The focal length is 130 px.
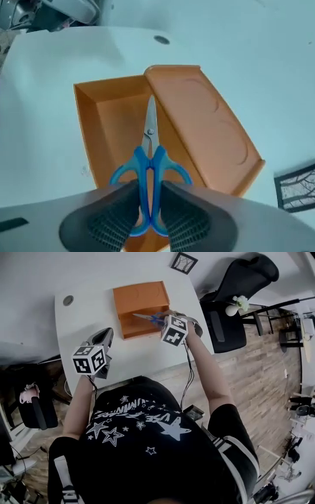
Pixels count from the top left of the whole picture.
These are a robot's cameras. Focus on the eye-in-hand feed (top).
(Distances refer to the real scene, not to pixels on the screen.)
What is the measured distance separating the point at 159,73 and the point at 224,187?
0.226 metres

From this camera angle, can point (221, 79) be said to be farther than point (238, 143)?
Yes

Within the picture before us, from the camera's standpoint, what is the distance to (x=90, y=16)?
0.374 feet

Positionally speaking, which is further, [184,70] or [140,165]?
[184,70]

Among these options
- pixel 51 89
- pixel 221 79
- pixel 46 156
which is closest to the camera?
pixel 46 156

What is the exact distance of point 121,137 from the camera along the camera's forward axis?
0.741 ft

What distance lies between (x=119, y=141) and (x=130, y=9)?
0.827 metres

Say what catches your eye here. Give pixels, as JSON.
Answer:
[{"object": "scissors", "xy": [149, 169]}]

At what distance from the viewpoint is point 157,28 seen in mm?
602

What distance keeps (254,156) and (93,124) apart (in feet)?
1.033

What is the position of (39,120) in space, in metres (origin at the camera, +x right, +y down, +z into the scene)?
(-0.216, -0.007, 0.187)

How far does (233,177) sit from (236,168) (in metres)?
0.017

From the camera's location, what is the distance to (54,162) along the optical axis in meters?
0.171

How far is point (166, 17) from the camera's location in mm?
530

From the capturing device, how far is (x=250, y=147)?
0.783ft

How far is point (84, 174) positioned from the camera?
18.3 centimetres

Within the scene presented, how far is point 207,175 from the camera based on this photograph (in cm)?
18.2

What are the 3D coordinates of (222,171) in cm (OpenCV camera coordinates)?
(10.2, 7.2, 19.3)
